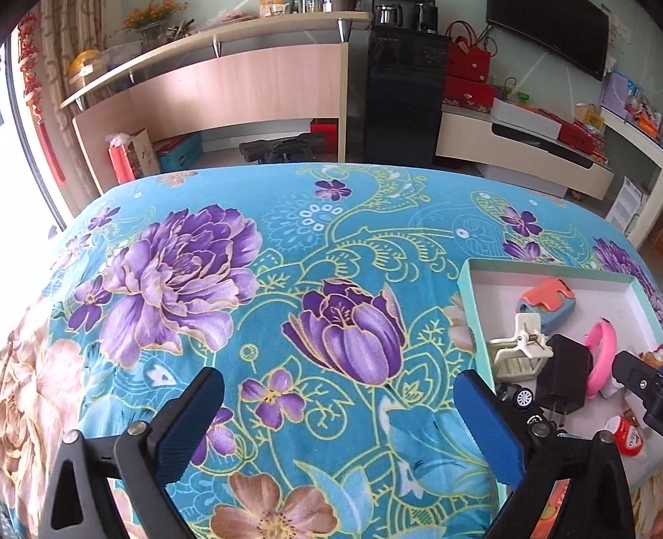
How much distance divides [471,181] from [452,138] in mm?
958

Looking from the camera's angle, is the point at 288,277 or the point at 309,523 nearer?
the point at 309,523

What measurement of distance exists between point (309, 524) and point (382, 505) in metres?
0.044

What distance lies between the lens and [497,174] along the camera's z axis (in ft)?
4.045

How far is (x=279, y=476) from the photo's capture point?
0.419 feet

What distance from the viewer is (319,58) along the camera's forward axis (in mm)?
994

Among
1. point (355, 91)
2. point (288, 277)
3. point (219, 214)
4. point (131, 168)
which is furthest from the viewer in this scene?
point (355, 91)

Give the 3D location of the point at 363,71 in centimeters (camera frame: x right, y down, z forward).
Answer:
(15.0, -99.6, 111.5)

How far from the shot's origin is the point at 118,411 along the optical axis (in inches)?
5.64

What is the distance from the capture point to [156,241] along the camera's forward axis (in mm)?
276

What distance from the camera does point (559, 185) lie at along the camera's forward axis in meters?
1.176

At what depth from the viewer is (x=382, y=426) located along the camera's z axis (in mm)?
151

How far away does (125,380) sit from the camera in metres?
0.162

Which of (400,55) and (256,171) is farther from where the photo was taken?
(400,55)

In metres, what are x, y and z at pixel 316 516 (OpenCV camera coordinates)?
(-0.010, 0.139, 0.110)

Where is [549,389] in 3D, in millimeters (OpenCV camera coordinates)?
(150, 79, 132)

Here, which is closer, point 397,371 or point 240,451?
point 240,451

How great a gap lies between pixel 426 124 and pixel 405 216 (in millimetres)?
1013

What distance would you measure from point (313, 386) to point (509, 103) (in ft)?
5.014

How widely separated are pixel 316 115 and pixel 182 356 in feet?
4.375

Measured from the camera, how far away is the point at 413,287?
229mm

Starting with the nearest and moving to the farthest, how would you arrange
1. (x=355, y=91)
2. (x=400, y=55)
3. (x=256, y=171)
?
(x=256, y=171) < (x=400, y=55) < (x=355, y=91)

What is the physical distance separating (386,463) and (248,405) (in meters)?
0.096
